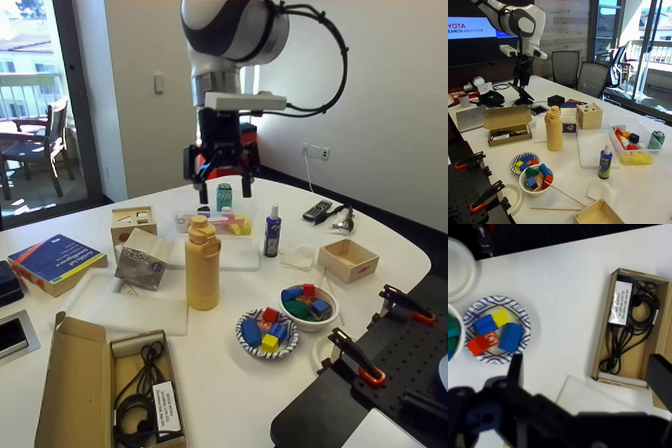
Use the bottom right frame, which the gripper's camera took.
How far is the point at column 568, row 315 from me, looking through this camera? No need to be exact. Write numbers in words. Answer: five hundred fifty-six millimetres
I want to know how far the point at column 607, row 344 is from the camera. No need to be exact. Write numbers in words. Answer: five hundred fifty-three millimetres
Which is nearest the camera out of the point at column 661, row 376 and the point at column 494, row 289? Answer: the point at column 661, row 376
